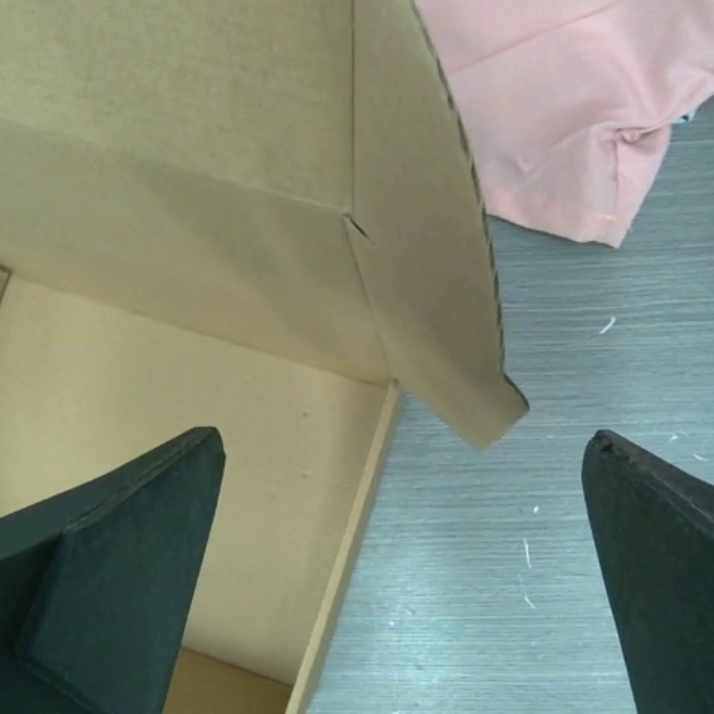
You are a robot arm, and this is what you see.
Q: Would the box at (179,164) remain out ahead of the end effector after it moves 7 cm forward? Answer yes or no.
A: No.
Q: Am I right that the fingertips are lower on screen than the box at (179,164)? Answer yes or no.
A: Yes.
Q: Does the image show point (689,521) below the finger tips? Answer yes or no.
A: Yes.
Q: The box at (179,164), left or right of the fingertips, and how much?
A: Left 4.7 cm.
